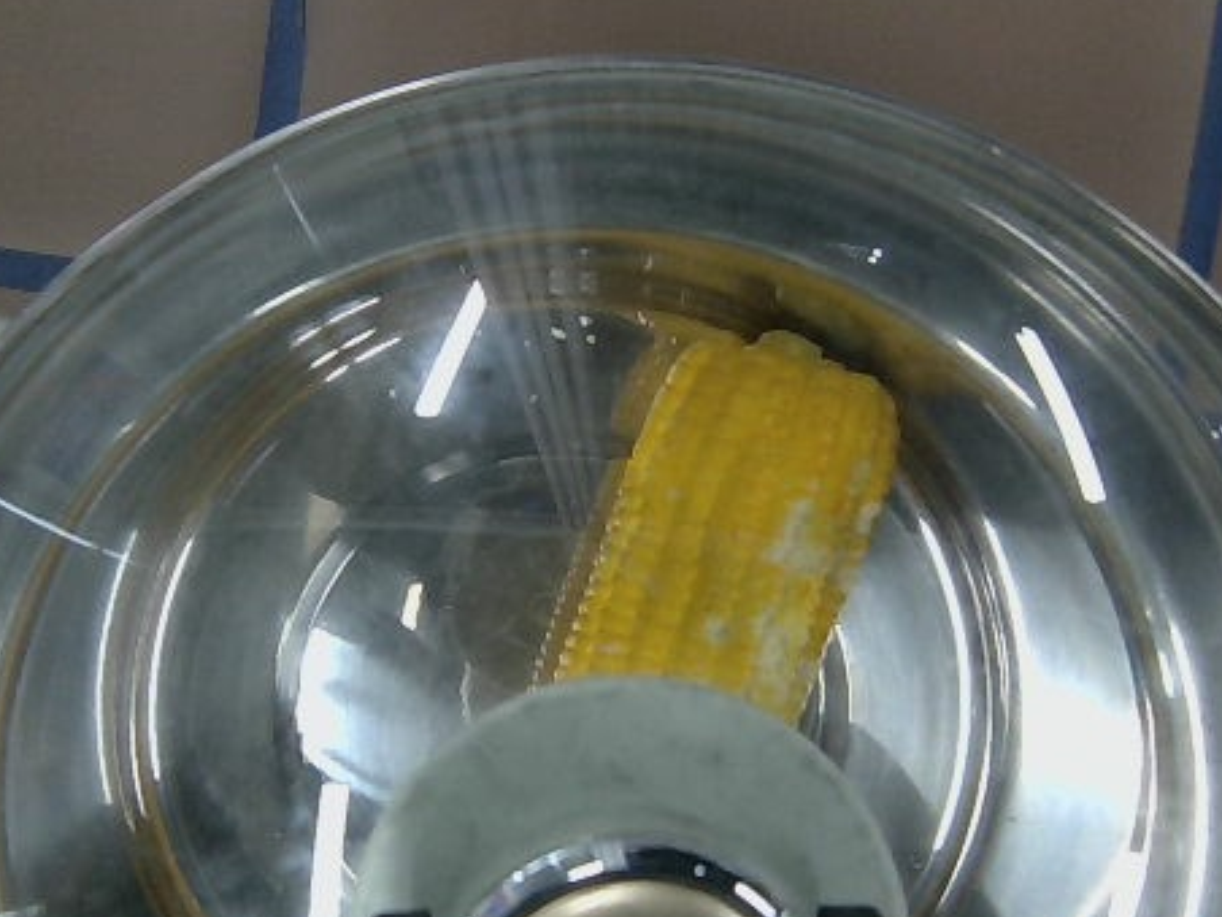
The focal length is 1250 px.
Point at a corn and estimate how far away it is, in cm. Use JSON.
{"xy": [742, 526], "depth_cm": 24.1}
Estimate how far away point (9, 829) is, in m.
0.222
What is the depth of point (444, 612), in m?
0.299
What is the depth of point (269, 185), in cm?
19.3
